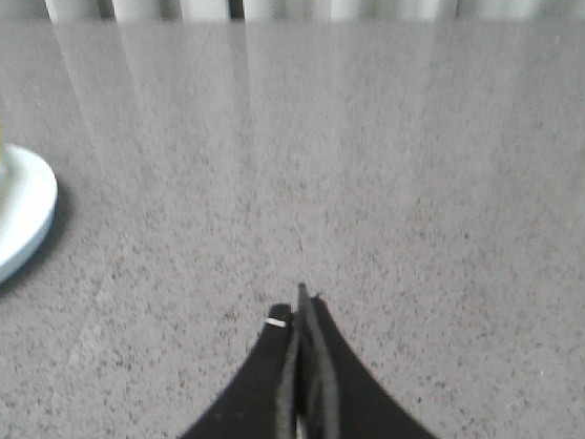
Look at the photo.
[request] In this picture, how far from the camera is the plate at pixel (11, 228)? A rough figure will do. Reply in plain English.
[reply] 0.36 m from the camera.
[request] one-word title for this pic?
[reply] Speckled
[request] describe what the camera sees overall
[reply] A speckled grey surface fills most of the view, with a pale plate cut off at the left edge and a bit of something yellowish on it. The dark gripper pokes in from the bottom, and a pale ridged backdrop runs along the top.
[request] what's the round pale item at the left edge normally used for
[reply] holding or serving food
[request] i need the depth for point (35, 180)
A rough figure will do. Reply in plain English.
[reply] Depth: 0.39 m.
